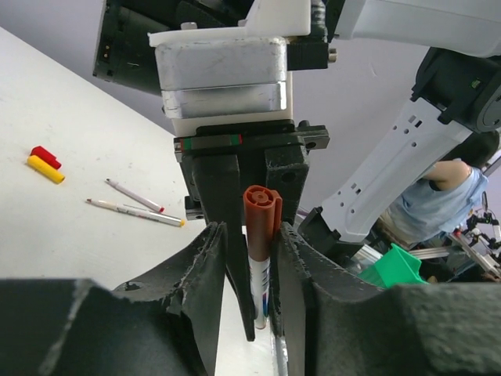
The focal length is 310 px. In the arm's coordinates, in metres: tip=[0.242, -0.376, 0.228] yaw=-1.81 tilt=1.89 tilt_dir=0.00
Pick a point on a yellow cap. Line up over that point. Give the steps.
Yellow cap: at (34, 160)
Where the gripper would land: below the picture
Error right in the picture ≈ -0.182 m
Error up in the picture ≈ 0.198 m
Picture right, in the arm's axes = (cos(yaw), sin(yaw)) = (cos(-1.81), sin(-1.81)) = (-0.237, -0.972)
Picture up, in the arm's axes = (-sin(yaw), cos(yaw)) = (0.972, -0.237)
Move = error right * picture right + error up * picture up = -0.182 * (-0.237, -0.972) + 0.198 * (0.972, -0.237) = (0.236, 0.130) m
New position = tip + move = (0.242, -0.376) + (0.236, 0.130) = (0.478, -0.246) m
Distance to move = sqrt(0.236^2 + 0.130^2) = 0.269 m
Already lined up (within 0.02 m)? 0.269 >= 0.02, so no
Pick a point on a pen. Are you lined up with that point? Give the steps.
Pen: at (126, 209)
Where the gripper would land: below the picture
Error right in the picture ≈ -0.066 m
Error up in the picture ≈ 0.209 m
Picture right, in the arm's axes = (cos(yaw), sin(yaw)) = (cos(-1.81), sin(-1.81)) = (-0.237, -0.972)
Picture up, in the arm's axes = (-sin(yaw), cos(yaw)) = (0.972, -0.237)
Move = error right * picture right + error up * picture up = -0.066 * (-0.237, -0.972) + 0.209 * (0.972, -0.237) = (0.219, 0.015) m
New position = tip + move = (0.242, -0.376) + (0.219, 0.015) = (0.461, -0.361) m
Distance to move = sqrt(0.219^2 + 0.015^2) = 0.220 m
Lined up (within 0.02 m)? 0.220 >= 0.02, so no
